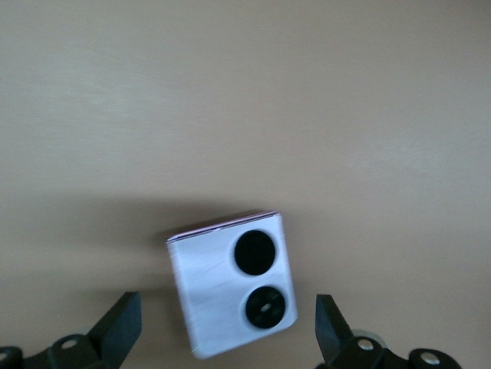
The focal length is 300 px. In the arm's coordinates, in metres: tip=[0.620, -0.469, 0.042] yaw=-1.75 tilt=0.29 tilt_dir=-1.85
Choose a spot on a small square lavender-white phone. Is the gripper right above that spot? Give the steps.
Small square lavender-white phone: pixel (231, 292)
Where the gripper would land: (226, 295)
Offset right in the image ≈ 0.003 m
Offset up in the image ≈ 0.002 m
Image right, in the arm's axes = (cos(yaw), sin(yaw)) = (cos(-1.75), sin(-1.75)) = (-0.178, -0.984)
Image up, in the arm's axes = (-sin(yaw), cos(yaw)) = (0.984, -0.178)
Move = offset right · image right + offset up · image up = 0.003 · (-0.178, -0.984) + 0.002 · (0.984, -0.178) = (0.001, -0.003) m
Goal = tip + move = (0.620, -0.469) + (0.001, -0.003) = (0.621, -0.472) m
Distance to move = √(0.001² + (-0.003)²) = 0.003 m
Lined up (within 0.02 m)? 0.003 < 0.02, so yes
